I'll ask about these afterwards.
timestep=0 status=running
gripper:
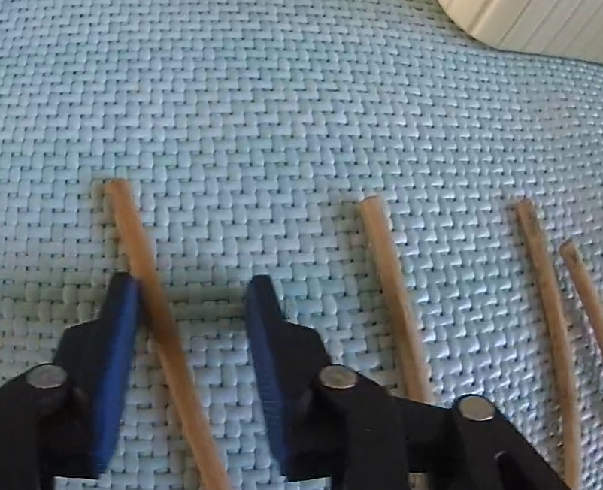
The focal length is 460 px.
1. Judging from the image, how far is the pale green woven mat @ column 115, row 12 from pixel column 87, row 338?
5 inches
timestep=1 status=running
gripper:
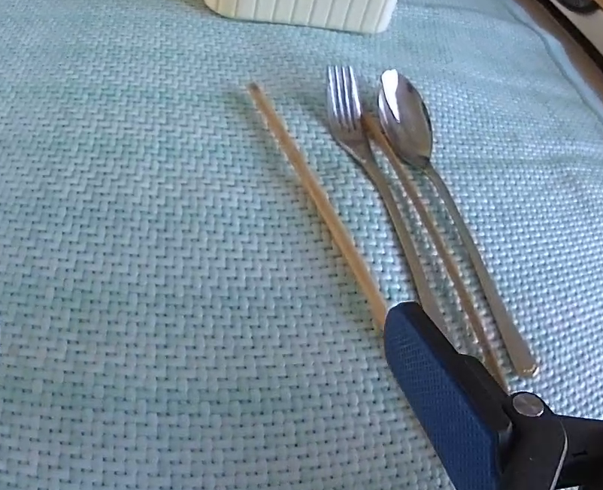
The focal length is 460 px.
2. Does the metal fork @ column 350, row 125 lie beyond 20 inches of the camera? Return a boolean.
false
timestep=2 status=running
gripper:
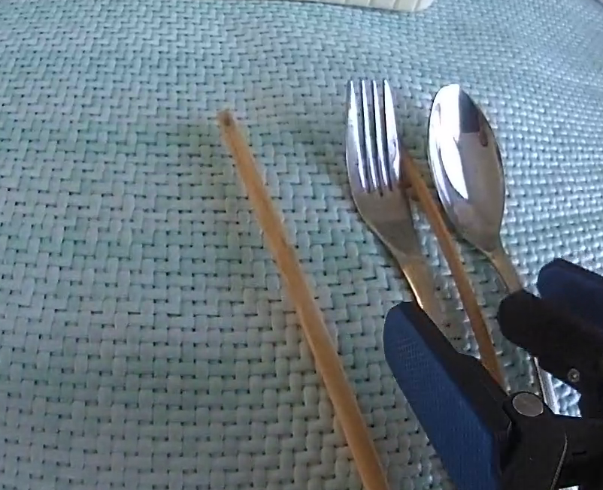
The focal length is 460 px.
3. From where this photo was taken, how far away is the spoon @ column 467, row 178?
7 inches
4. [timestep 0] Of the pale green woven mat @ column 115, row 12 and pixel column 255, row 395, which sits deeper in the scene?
the pale green woven mat @ column 115, row 12
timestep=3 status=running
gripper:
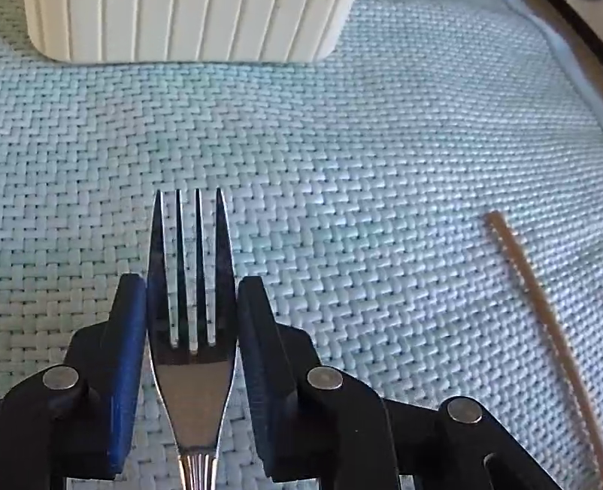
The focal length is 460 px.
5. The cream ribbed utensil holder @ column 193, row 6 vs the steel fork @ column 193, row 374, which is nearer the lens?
the steel fork
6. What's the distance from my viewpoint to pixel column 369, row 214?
7 inches
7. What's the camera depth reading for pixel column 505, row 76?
12 inches
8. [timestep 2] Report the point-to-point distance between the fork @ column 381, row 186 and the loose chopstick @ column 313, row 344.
3 inches
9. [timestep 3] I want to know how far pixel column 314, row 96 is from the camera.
9 inches
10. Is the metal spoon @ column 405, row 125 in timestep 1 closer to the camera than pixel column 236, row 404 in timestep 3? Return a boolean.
false
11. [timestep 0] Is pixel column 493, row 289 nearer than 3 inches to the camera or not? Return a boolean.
false
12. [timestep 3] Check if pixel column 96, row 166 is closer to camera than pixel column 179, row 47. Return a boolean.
true
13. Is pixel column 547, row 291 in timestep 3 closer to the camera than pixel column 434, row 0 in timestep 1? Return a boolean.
true
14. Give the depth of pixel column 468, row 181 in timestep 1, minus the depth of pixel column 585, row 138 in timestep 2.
2 inches
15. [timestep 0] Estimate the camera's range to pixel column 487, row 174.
6 inches
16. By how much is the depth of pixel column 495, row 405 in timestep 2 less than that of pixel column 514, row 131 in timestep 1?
10 inches
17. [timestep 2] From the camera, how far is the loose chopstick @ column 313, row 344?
6 inches
